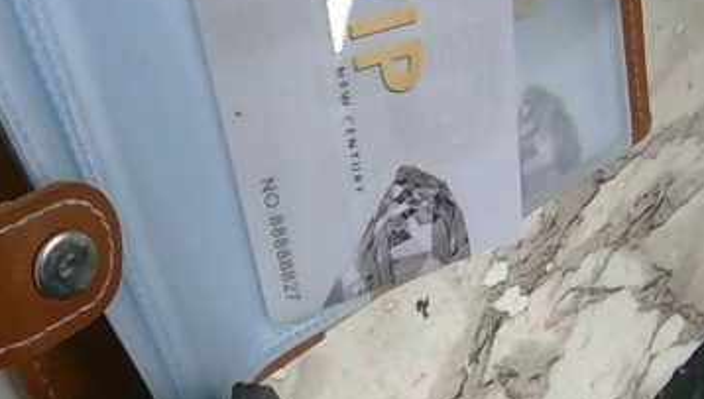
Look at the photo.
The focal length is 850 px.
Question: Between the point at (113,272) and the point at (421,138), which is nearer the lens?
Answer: The nearer one is the point at (113,272).

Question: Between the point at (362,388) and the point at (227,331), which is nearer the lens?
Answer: The nearer one is the point at (227,331).

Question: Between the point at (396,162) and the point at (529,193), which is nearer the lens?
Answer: The nearer one is the point at (396,162).

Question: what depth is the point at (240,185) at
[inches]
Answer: Maybe 5.5in.

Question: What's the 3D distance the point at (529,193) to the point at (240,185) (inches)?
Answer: It comes to 3.0in.

